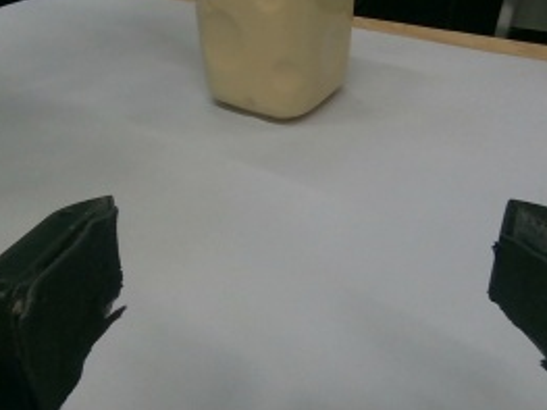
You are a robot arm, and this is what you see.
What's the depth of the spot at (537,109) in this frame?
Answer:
about 303 mm
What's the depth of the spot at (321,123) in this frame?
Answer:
about 298 mm
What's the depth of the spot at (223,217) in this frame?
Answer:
about 228 mm
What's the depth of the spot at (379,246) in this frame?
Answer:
about 209 mm
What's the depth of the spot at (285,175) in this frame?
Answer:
about 253 mm
